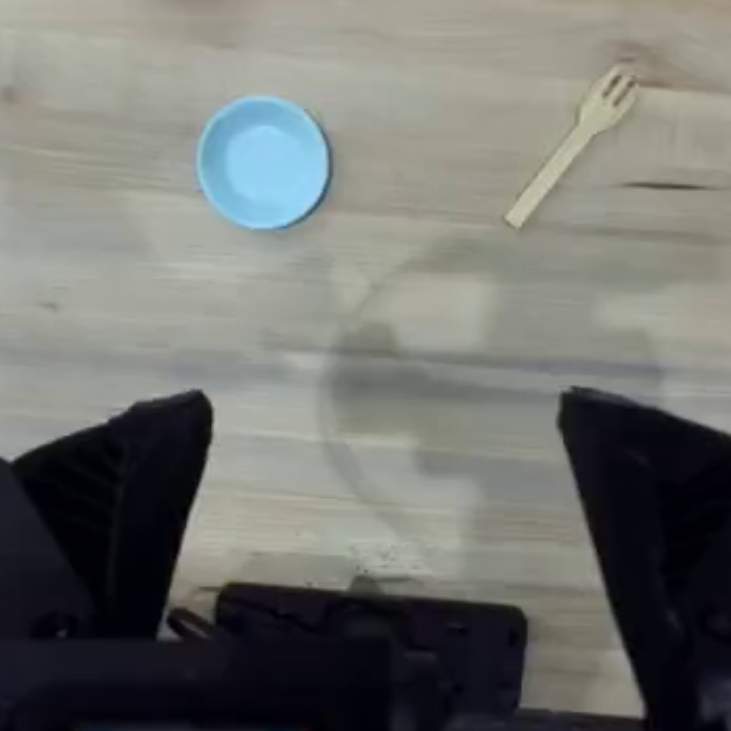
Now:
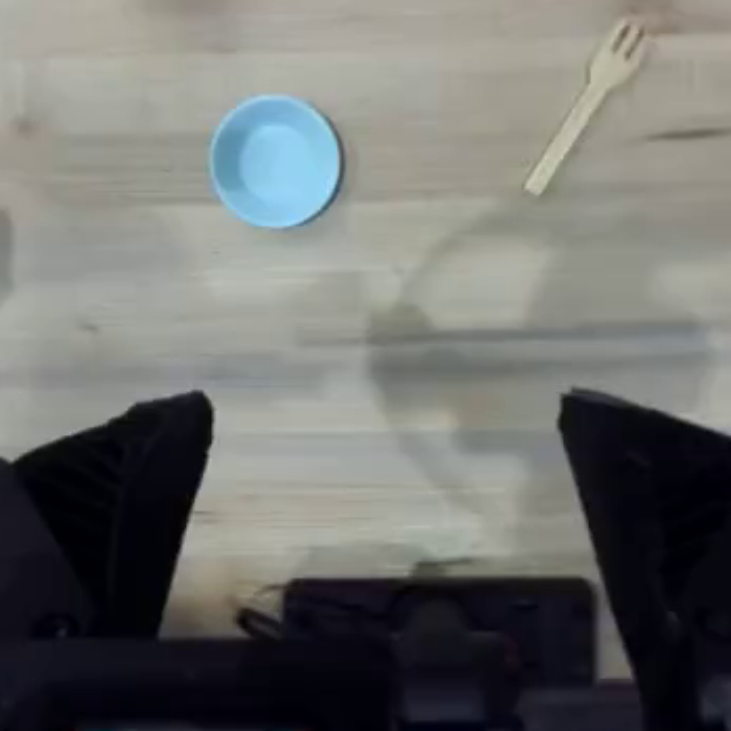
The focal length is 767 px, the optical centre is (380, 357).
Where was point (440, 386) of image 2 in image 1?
[402, 403]
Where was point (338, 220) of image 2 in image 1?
[319, 228]
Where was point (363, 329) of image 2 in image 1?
[330, 338]
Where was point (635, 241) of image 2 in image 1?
[605, 283]
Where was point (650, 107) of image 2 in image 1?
[632, 156]
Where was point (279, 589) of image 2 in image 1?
[214, 592]
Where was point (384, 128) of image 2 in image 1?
[374, 143]
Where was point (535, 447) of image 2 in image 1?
[483, 471]
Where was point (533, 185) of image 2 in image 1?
[513, 216]
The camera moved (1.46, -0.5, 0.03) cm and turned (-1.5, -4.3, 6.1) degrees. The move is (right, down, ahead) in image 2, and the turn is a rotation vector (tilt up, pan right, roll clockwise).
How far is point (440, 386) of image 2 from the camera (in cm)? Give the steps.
Match in image 1: (402, 403)
Lens distortion: small
Without the rotation = (402, 403) rotated by (1.5, 4.3, -6.1) degrees = (463, 377)
Disparity in x = 463 − 440 = 23 px
Pixels from centre = 463 − 380 = 83 px
Depth = (focal length × move right − pixels from centre × move ahead) ÷ disparity = (767 × 1.46 − 83 × 0.03) ÷ 23 = (1119.82 − 2.49) ÷ 23 = 1117.33 ÷ 23 = 48.6 cm
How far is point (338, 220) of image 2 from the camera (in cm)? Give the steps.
Match in image 1: (319, 228)
Lens distortion: small
Without the rotation = (319, 228) rotated by (1.5, 4.3, -6.1) degrees = (362, 212)
Disparity in x = 362 − 338 = 24 px
Pixels from centre = 362 − 380 = -18 px
Depth = (focal length × move right − pixels from centre × move ahead) ÷ disparity = (767 × 1.46 − (-18) × 0.03) ÷ 24 = (1119.82 − (-0.54)) ÷ 24 = 1120.36 ÷ 24 = 46.7 cm
